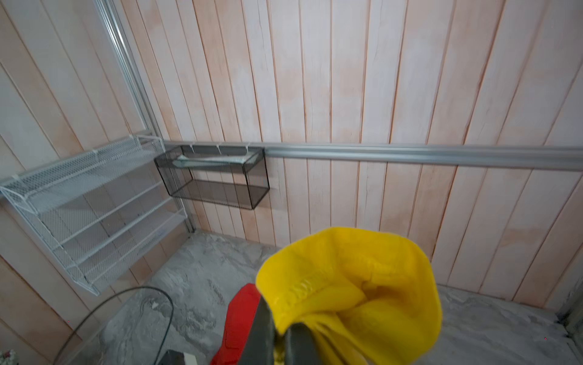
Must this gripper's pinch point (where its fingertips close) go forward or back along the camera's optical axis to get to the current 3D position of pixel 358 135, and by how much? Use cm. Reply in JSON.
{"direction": "forward", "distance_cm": 42.3}

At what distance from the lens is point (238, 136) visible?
0.653 meters

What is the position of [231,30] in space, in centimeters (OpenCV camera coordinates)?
(-11.6, -35.3, 51.9)

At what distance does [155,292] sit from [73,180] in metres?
0.401

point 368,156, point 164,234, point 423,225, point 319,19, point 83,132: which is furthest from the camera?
point 164,234

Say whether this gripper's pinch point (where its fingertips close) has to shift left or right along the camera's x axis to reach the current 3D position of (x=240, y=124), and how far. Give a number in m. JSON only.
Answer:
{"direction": "left", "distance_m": 0.116}

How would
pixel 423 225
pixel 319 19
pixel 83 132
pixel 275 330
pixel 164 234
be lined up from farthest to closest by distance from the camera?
pixel 164 234, pixel 83 132, pixel 423 225, pixel 319 19, pixel 275 330

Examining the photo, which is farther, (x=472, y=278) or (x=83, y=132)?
(x=83, y=132)

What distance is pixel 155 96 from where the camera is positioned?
698mm

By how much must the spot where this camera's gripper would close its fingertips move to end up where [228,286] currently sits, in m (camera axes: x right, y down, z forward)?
(-0.158, 0.275, 0.566)

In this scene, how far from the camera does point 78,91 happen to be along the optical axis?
572mm

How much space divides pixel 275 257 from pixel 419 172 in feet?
1.764

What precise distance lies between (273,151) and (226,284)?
43.2cm

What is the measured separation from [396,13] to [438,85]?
0.517 ft

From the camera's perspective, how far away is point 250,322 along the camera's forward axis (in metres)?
0.420

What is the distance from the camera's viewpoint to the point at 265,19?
0.481m

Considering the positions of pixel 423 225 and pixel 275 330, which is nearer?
pixel 275 330

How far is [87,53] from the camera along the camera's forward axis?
579 millimetres

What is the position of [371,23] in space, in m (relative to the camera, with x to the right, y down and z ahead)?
(0.192, -0.296, 0.414)

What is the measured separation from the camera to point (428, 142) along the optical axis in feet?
1.523

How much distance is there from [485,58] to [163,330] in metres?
0.943

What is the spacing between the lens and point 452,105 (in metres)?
0.420

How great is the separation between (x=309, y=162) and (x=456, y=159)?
0.335 meters

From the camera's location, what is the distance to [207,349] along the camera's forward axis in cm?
51.4

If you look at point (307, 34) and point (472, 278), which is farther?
point (472, 278)

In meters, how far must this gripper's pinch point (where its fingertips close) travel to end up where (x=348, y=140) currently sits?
0.496

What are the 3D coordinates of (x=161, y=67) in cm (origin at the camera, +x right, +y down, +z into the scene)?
(-36.0, -32.6, 63.6)
